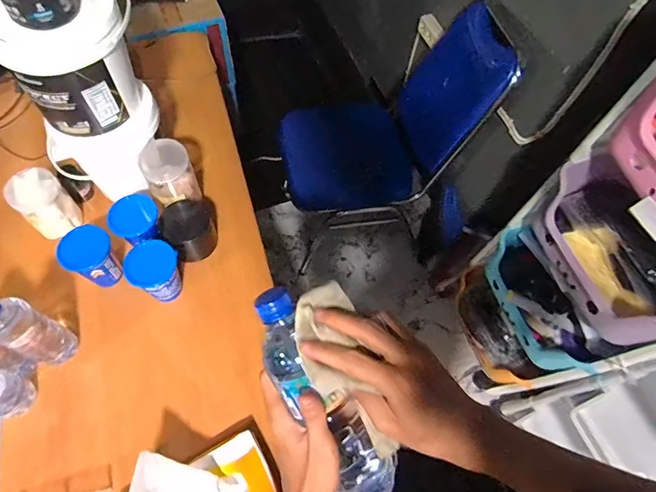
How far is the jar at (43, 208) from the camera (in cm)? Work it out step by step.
Edges: (15, 173), (72, 230)
Physical size: about 16.1 cm
Size in pixels = sqrt((72 - 15)^2 + (230 - 173)^2) = 81 px
Focal length: about 430 px
Distance = focal length * physical size / size in pixels = 430 * 16.1 / 81 = 85.5 cm
